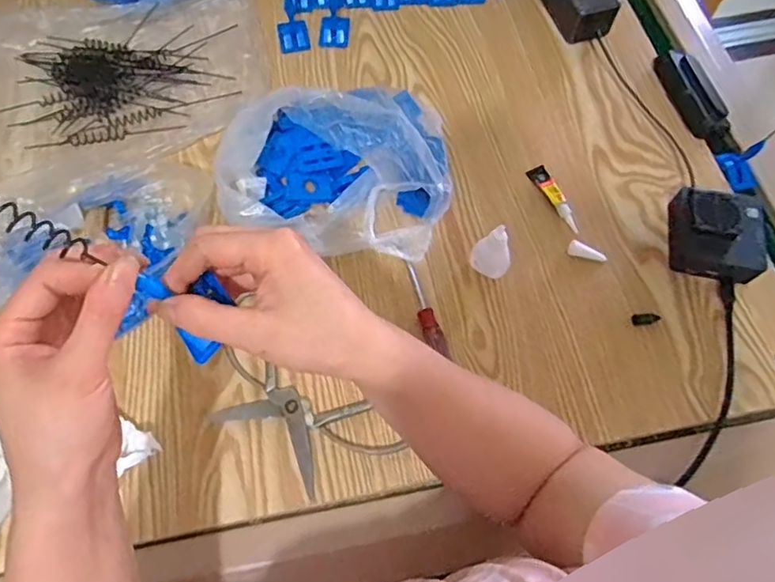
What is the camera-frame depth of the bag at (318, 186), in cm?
57.6
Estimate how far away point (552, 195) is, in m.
0.590
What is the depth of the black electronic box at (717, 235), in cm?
55.3
